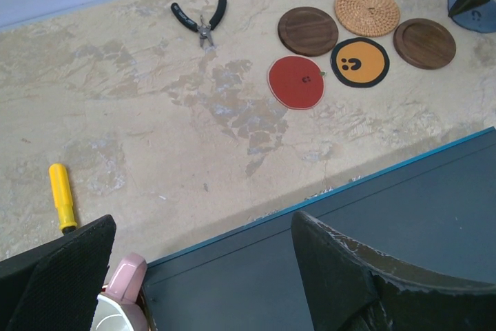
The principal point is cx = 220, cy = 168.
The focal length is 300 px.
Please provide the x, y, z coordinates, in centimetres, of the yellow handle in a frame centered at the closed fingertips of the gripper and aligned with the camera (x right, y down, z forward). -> [-18.3, -1.6, 19.9]
